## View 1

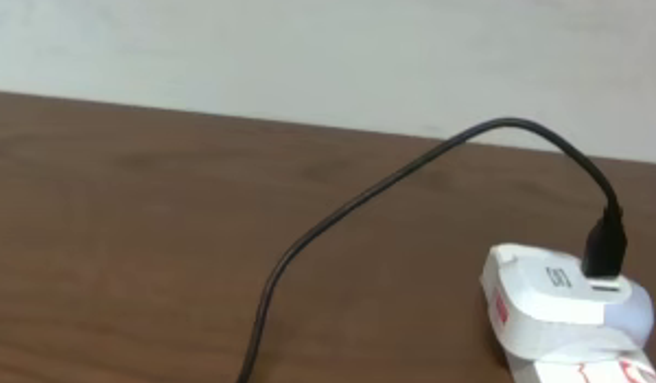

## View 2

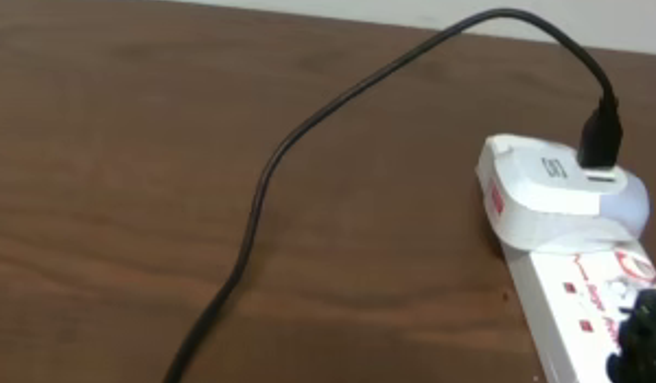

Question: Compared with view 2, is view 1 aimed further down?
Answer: no

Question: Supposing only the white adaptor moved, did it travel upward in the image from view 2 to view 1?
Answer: no

